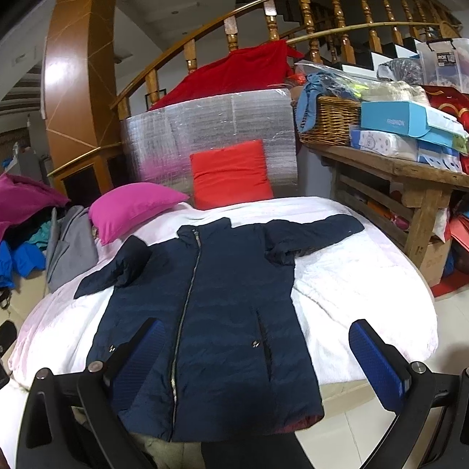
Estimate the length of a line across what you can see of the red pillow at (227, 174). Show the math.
True span ~ 39.0 cm
Opposite edges: (193, 181), (266, 168)
Span in pixels = sqrt((266 - 193)**2 + (181 - 168)**2) = 74 px
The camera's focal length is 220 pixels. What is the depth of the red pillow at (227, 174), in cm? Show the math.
Distance = focal length * true span / span in pixels = 220 * 39.0 / 74 = 115.9 cm
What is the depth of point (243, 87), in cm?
95.8
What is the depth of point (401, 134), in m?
0.47
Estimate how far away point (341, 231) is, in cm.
64.1
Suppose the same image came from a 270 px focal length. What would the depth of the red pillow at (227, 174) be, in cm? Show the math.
Distance = focal length * true span / span in pixels = 270 * 39.0 / 74 = 142.3 cm
